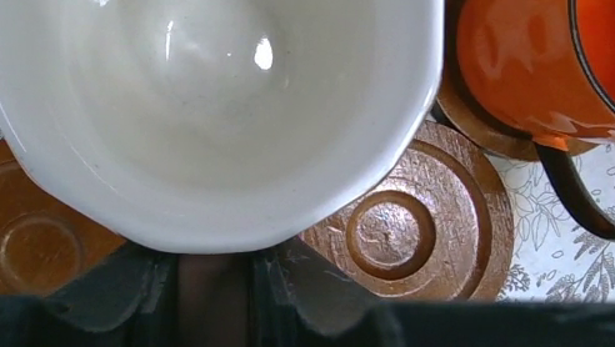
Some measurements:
What depth does the camera see the surface at (320, 122) at?
1) 20.3 centimetres
2) 10.3 centimetres
2

Tell me the distance from the viewpoint to the surface at (311, 273).
1) 4.6 centimetres
2) 8.9 centimetres
3) 1.2 centimetres
4) 2.4 centimetres
2

Pick the nearer of the surface at (295, 112) and the surface at (78, 254).
1) the surface at (295, 112)
2) the surface at (78, 254)
1

Taking 40 centimetres as the threshold, is the surface at (614, 66) beyond it from the camera?
1) Yes
2) No
2

Estimate the true distance between the surface at (368, 181) and the surface at (78, 254).
1) 68.8 centimetres
2) 18.2 centimetres
3) 28.3 centimetres
4) 44.1 centimetres
2

What is the depth value of the surface at (140, 125)?
1) 3.9 centimetres
2) 10.2 centimetres
3) 6.3 centimetres
4) 16.6 centimetres
2

Please give distance of the surface at (614, 66) from the surface at (140, 125).
1) 40.8 centimetres
2) 23.4 centimetres
2

